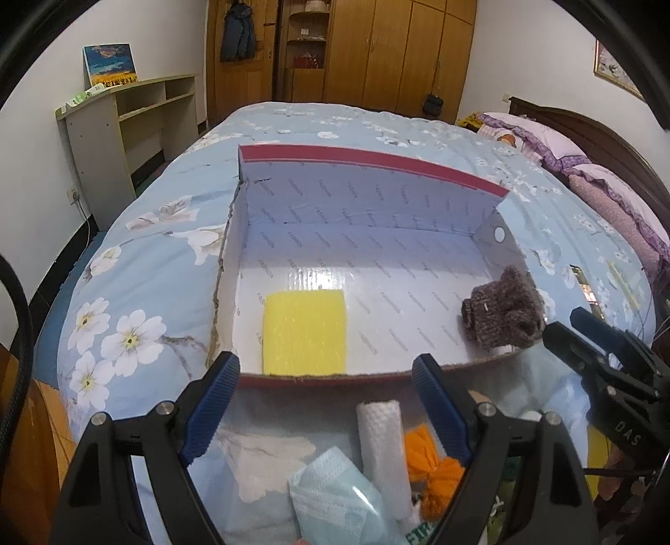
how far away is the point at (x=373, y=324) from the camera in this shot
A rough figure will do. Say it as you would aloud.
Answer: Twenty-one centimetres.
how far away is the point at (x=417, y=301) from the camera in this shot
A rough figure will do. Say it as you would aloud.
Answer: Twenty-two centimetres.
Which is nearer to the camera, would you say: the point at (x=233, y=93) or the point at (x=516, y=264)?
Answer: The point at (x=516, y=264).
how far away is the point at (x=489, y=198) from the camera in this shot
A rough figure will do. Say it as you would aloud.
Answer: Twenty-three centimetres.
If you stretched a string from the point at (x=417, y=301) straight to the point at (x=489, y=198), how long would it be? A rough figure will do. Say it as you would aloud.
Answer: Fourteen centimetres.
From the camera's point of view, which is nearer: the point at (x=127, y=328) or the point at (x=188, y=99)?
Answer: The point at (x=127, y=328).
